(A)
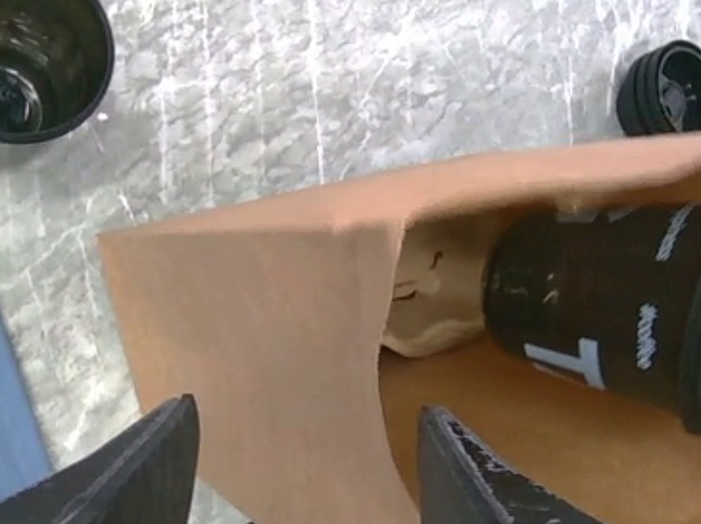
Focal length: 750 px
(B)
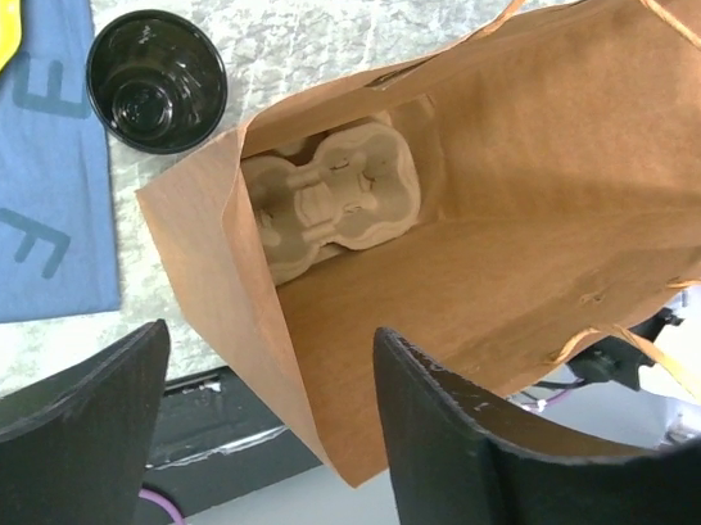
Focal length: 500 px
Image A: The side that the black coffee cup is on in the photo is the right.
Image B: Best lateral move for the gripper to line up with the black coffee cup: left.
